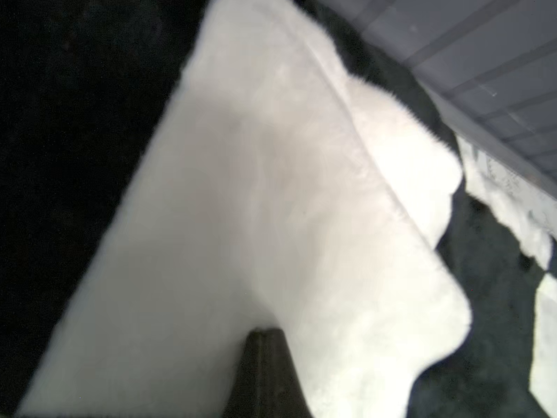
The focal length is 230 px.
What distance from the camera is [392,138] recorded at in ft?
0.396

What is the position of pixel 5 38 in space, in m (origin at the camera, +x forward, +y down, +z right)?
(0.062, -0.046, -0.080)

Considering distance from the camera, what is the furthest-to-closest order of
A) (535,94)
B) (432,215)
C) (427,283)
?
(535,94) → (432,215) → (427,283)

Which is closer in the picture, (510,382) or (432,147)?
(432,147)

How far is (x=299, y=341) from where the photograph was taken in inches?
3.56

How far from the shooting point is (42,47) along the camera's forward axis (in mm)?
66

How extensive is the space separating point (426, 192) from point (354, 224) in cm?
5.7

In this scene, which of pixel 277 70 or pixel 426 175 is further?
pixel 426 175

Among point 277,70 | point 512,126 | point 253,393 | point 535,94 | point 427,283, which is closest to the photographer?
point 253,393

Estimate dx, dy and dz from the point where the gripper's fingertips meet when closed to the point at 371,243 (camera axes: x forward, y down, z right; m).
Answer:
(0.010, -0.036, 0.047)

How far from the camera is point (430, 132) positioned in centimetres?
13.1

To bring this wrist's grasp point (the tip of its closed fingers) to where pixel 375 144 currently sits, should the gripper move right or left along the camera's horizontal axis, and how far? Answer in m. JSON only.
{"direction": "right", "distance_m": 0.054}

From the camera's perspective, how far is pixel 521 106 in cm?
22.1

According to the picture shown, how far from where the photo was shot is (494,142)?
0.839 feet

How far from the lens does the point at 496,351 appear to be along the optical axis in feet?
0.546

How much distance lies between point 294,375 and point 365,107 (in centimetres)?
11.0

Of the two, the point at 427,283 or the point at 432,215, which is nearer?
the point at 427,283

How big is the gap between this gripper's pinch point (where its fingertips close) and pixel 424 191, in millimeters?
109

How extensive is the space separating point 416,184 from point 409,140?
0.072 ft

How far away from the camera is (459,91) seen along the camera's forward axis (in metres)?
0.214

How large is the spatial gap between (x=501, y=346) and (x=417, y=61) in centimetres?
20.0

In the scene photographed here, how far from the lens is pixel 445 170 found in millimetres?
135

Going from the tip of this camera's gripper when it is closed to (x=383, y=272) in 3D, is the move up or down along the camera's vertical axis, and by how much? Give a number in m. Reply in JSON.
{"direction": "up", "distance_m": 0.024}

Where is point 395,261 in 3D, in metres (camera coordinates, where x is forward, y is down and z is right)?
(0.109, 0.022, 0.052)

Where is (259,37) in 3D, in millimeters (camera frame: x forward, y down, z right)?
(90, -62, -8)

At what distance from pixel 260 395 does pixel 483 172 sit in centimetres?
23.5

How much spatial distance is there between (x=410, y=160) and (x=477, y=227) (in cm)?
8.4
